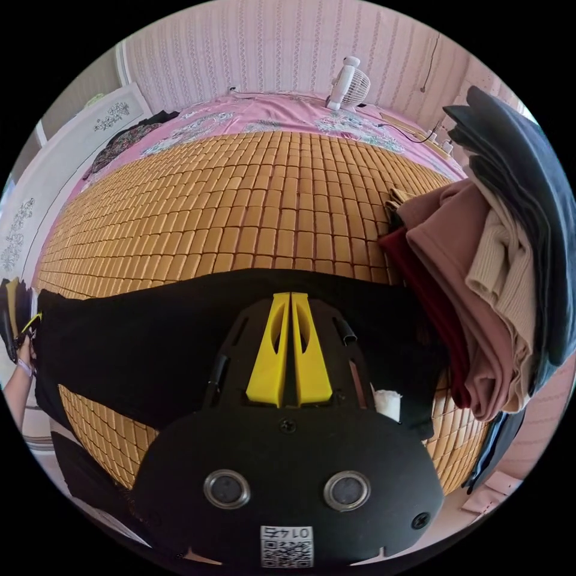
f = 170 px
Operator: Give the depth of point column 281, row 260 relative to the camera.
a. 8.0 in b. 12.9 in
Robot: a. 8.0 in
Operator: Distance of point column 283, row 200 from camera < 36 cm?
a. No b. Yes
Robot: b. Yes
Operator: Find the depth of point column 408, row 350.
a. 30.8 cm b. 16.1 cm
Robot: b. 16.1 cm
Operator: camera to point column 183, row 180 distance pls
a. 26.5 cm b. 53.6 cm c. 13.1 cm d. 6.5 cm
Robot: a. 26.5 cm
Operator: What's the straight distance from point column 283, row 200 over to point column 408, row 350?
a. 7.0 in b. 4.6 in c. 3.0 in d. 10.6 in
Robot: d. 10.6 in
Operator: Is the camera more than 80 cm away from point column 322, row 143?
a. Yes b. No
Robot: b. No
